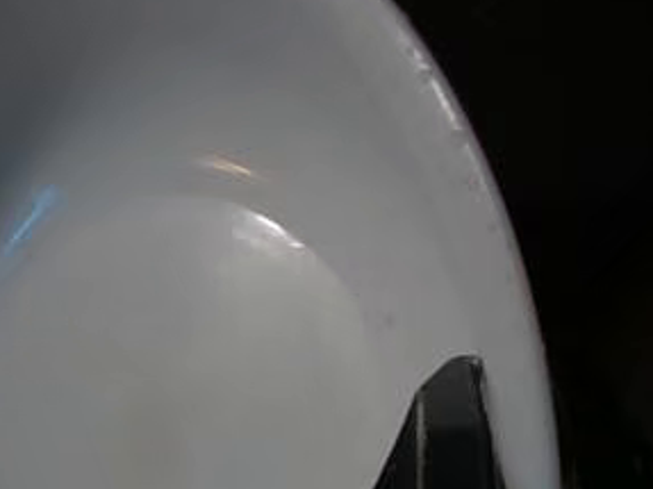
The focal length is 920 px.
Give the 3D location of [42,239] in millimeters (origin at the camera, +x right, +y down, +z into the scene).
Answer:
(-42, -1, 144)

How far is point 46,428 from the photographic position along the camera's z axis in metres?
0.140

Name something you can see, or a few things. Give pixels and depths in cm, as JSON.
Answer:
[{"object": "plate", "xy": [114, 280], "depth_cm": 13.9}]

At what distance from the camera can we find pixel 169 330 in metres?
0.134

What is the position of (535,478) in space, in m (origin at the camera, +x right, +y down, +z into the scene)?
(0.017, 0.019, 0.072)

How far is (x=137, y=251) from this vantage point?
0.137 meters

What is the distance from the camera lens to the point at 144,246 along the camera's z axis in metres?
0.137

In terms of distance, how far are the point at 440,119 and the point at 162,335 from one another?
0.071 metres

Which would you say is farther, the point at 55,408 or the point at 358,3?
the point at 55,408

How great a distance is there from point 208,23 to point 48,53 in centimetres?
2.8

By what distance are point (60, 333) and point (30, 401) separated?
0.011 metres

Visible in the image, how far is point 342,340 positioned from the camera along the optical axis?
120mm

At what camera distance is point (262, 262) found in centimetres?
12.8

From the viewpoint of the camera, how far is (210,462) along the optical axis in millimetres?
128

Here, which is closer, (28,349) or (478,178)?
(478,178)

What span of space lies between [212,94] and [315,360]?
0.038 metres

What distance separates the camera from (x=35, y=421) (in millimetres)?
141
